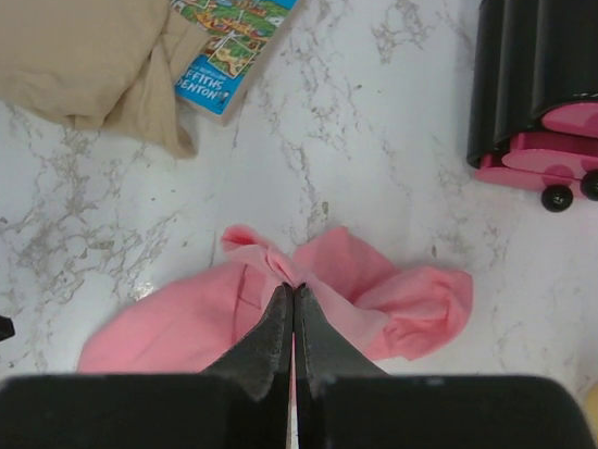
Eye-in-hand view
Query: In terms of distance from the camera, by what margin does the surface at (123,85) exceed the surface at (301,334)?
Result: 31.3 centimeters.
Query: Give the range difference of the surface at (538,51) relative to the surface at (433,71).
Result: -15.2 centimeters.
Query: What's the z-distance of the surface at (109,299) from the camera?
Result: 43.6 centimeters.
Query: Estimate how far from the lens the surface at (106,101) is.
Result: 40.6 centimeters.
